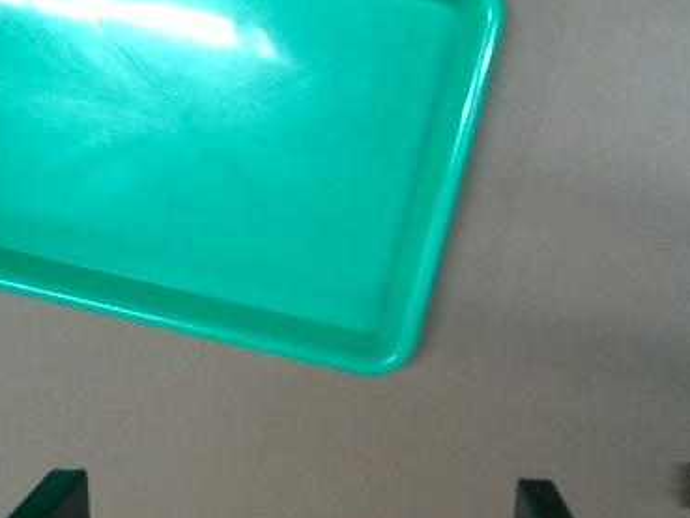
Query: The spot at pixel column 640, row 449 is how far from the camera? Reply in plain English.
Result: The z-distance from the camera to the spot at pixel column 640, row 449 is 0.496 m.
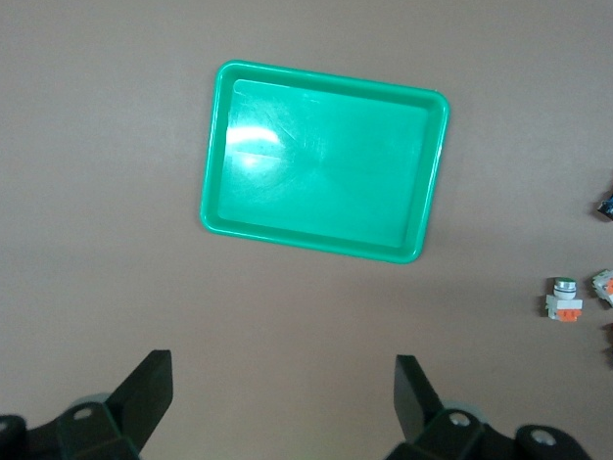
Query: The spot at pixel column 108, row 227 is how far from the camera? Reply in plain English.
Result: The z-distance from the camera to the spot at pixel column 108, row 227 is 0.605 m.
